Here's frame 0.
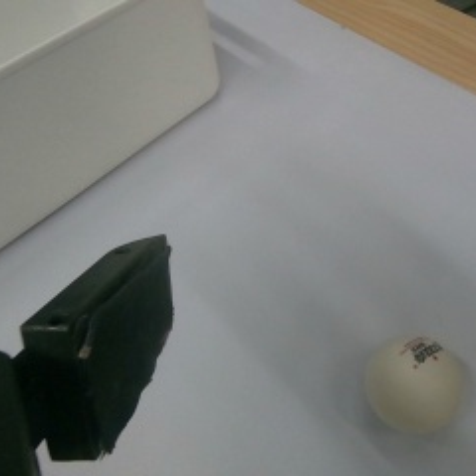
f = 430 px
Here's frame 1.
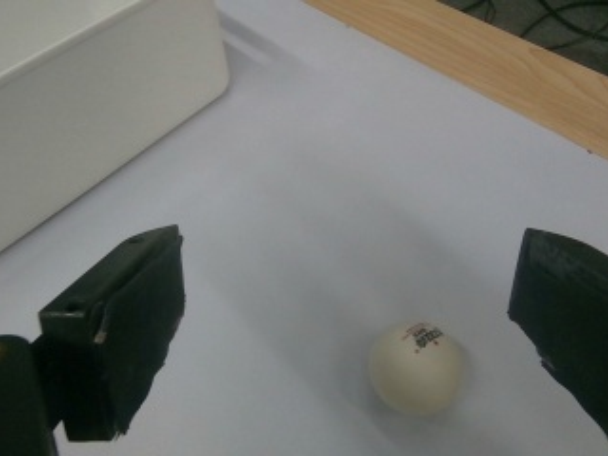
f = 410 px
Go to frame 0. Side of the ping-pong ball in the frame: right.
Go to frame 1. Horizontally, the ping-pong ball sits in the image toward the right.
